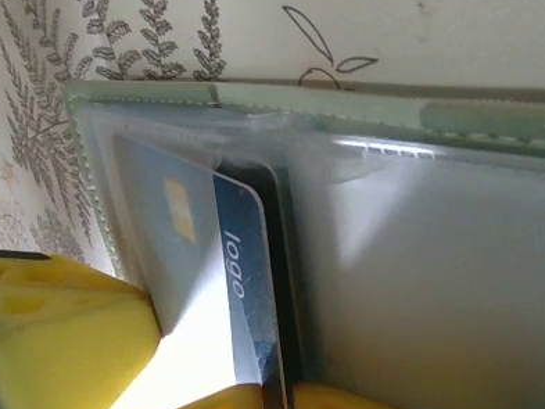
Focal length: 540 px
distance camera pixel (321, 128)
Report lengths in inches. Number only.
3.2
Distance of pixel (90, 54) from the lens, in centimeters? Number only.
13.3
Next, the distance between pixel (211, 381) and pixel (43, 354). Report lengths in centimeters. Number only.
3.9
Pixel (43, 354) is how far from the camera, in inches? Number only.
4.3
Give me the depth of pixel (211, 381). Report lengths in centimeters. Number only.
12.8
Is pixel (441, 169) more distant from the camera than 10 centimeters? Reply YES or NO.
NO
